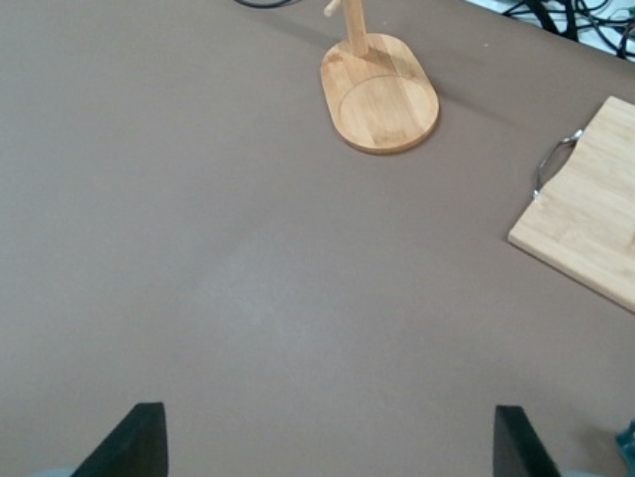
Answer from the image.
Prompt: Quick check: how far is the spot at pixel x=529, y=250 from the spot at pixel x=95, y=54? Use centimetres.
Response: 71.5 cm

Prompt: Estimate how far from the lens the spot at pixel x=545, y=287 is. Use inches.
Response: 22.2 in

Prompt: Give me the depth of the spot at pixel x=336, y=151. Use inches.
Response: 27.8 in

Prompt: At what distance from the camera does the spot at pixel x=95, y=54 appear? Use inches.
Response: 35.2 in

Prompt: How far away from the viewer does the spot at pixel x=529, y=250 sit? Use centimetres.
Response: 57.9 cm

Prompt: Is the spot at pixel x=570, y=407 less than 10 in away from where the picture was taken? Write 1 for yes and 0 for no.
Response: 0

